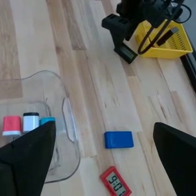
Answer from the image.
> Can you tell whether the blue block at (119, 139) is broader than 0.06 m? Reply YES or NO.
NO
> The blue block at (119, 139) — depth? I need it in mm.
384 mm
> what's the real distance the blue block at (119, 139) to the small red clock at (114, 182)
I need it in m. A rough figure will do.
0.09 m
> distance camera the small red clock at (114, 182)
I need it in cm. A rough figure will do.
35 cm
